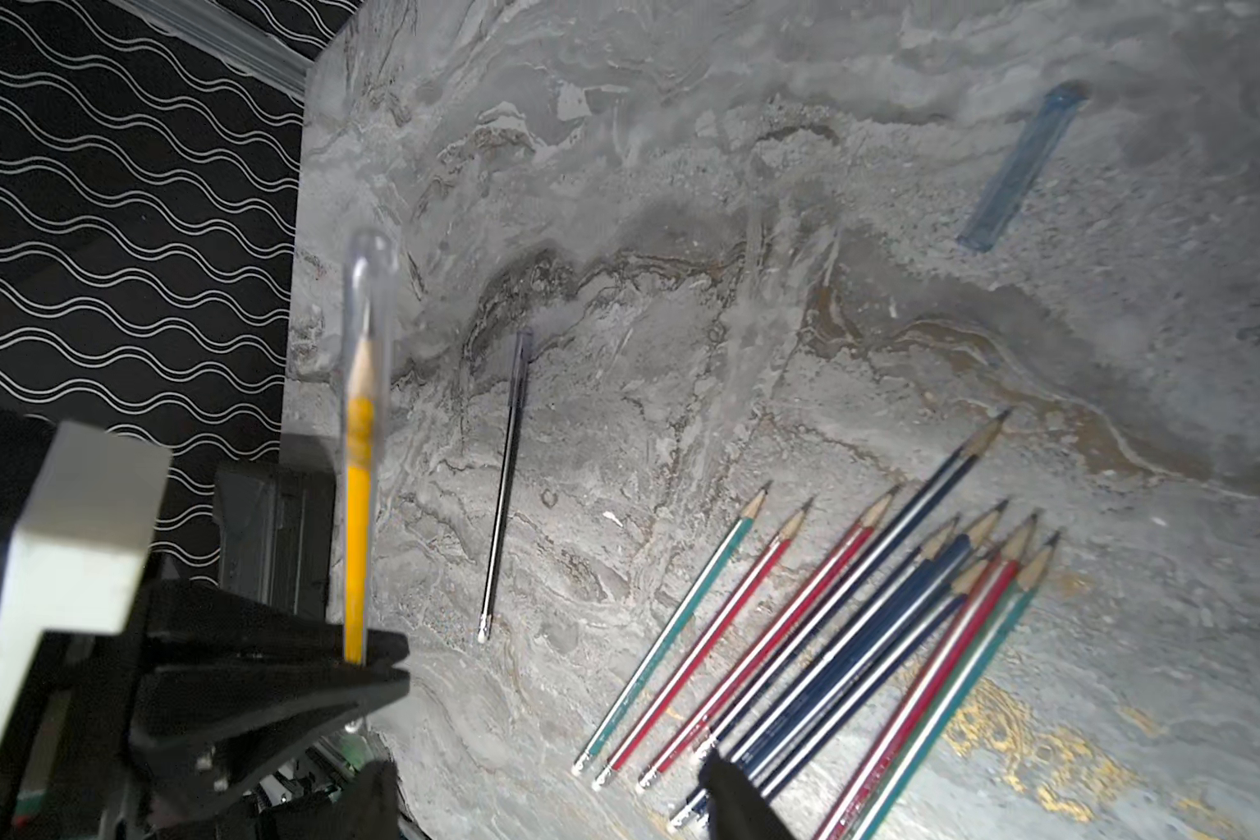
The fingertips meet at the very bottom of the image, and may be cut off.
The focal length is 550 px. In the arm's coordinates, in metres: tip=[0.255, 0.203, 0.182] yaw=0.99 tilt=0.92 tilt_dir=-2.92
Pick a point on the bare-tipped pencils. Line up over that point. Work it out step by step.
Bare-tipped pencils: pixel (859, 640)
Going straight down, the gripper lands at: (858, 663)
Gap right in the picture ≈ 0.000 m
Gap up in the picture ≈ 0.009 m
Picture right, in the arm's axes = (cos(yaw), sin(yaw)) = (cos(0.99), sin(0.99)) = (0.549, 0.836)
Picture up, in the arm's axes = (-sin(yaw), cos(yaw)) = (-0.836, 0.549)
Move = gap right × picture right + gap up × picture up = 0.000 × (0.549, 0.836) + 0.009 × (-0.836, 0.549) = (-0.008, 0.005) m
Goal = tip + move = (0.255, 0.203) + (-0.008, 0.005) = (0.247, 0.208) m
Length of the move = √((-0.008)² + 0.005²) = 0.009 m
Lined up before the move (within 0.02 m)? 0.009 < 0.02, so yes
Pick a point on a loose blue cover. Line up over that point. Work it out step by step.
Loose blue cover: pixel (1027, 161)
Going straight down, the gripper lands at: (858, 663)
Gap right in the picture ≈ 0.064 m
Gap up in the picture ≈ 0.167 m
Picture right, in the arm's axes = (cos(yaw), sin(yaw)) = (cos(0.99), sin(0.99)) = (0.549, 0.836)
Picture up, in the arm's axes = (-sin(yaw), cos(yaw)) = (-0.836, 0.549)
Move = gap right × picture right + gap up × picture up = 0.064 × (0.549, 0.836) + 0.167 × (-0.836, 0.549) = (-0.104, 0.145) m
Goal = tip + move = (0.255, 0.203) + (-0.104, 0.145) = (0.151, 0.348) m
Length of the move = √((-0.104)² + 0.145²) = 0.178 m
Lined up before the move (within 0.02 m)? 0.178 ≥ 0.02, so no
